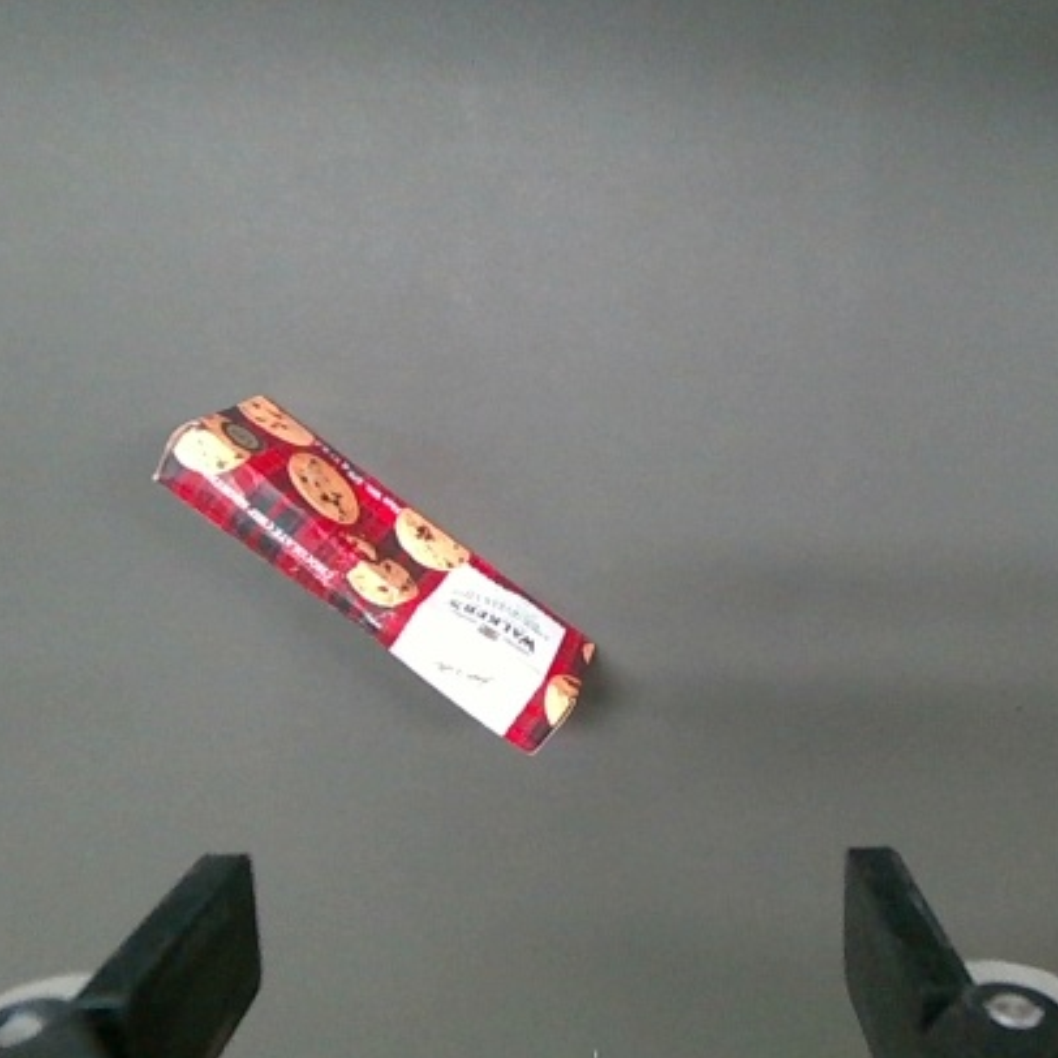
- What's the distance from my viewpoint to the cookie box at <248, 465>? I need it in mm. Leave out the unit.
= 486
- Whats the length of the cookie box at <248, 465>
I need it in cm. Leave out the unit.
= 24.0
